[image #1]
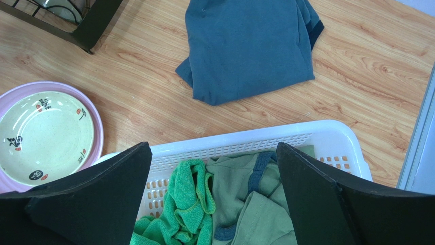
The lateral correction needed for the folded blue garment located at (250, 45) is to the right.
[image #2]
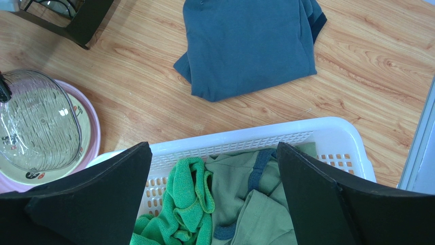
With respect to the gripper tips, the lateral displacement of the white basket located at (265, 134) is 6cm to the right.
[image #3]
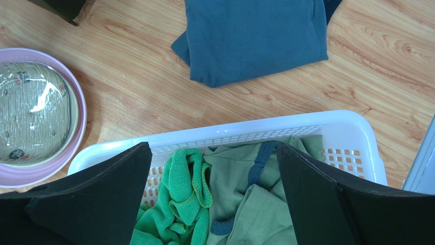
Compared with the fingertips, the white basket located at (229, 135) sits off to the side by 2cm to the right.
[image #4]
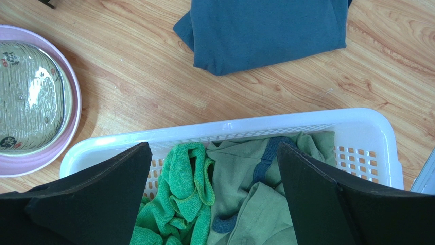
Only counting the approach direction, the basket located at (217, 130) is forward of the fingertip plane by 5cm.
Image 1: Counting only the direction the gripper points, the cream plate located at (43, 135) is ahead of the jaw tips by 13cm.
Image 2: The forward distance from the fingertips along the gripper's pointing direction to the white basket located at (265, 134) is 8cm.
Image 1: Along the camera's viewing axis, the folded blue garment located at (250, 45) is 37cm out.
